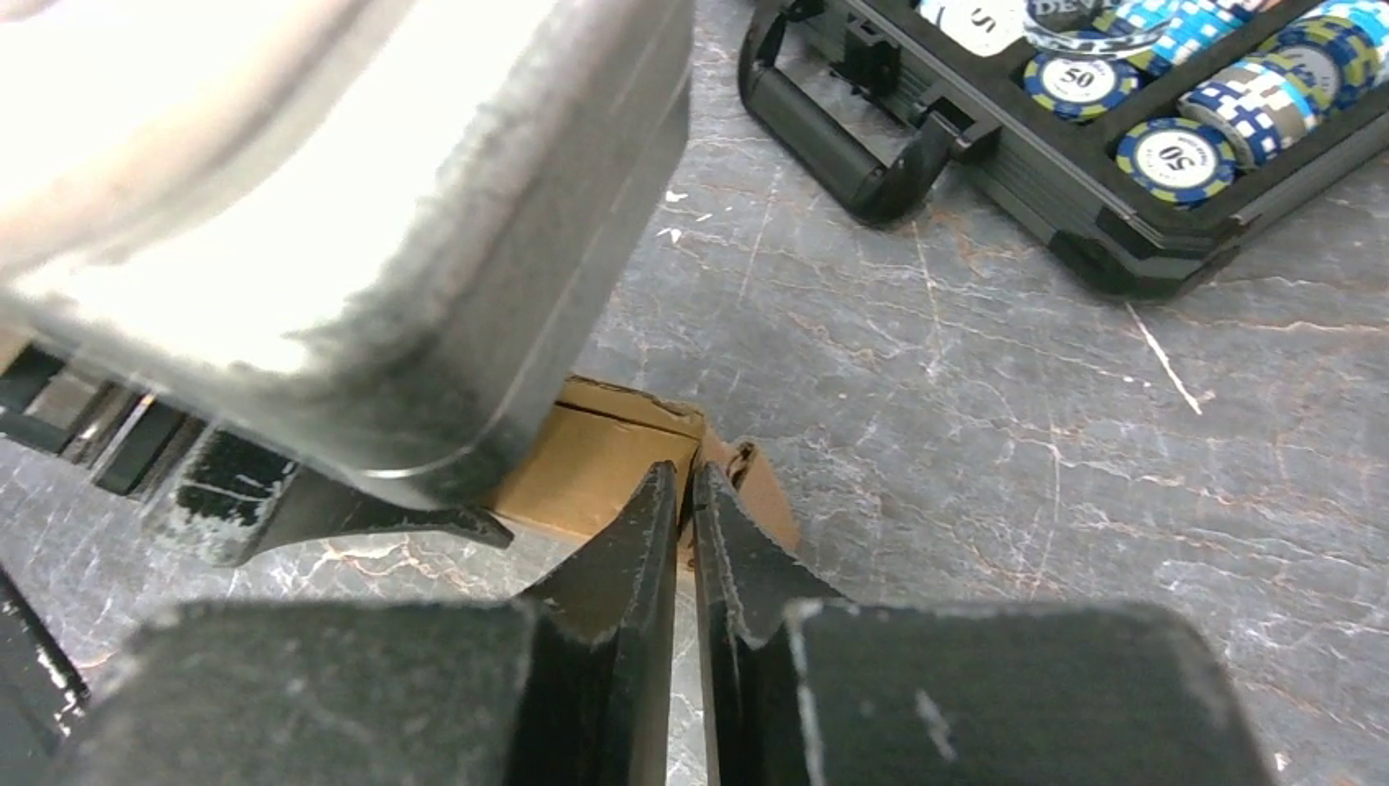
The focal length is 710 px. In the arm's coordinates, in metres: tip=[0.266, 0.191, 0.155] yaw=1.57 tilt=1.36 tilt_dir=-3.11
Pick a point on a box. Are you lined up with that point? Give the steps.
Box: at (598, 451)
Spot straight below the gripper: (751, 603)
Offset right in the image: about -0.022 m
Offset up in the image: about 0.010 m
Image right, in the arm's axes = (cos(yaw), sin(yaw)) = (cos(1.57), sin(1.57)) = (0.001, 1.000)
Image up, in the arm's axes = (-sin(yaw), cos(yaw)) = (-1.000, 0.001)
Move = offset right * image right + offset up * image up = -0.022 * (0.001, 1.000) + 0.010 * (-1.000, 0.001) = (-0.010, -0.022) m
Goal = tip + move = (0.266, 0.191) + (-0.010, -0.022) = (0.256, 0.169) m
Length of the move = sqrt((-0.010)^2 + (-0.022)^2) = 0.024 m
Lined up (within 0.02 m)? 0.024 >= 0.02, so no
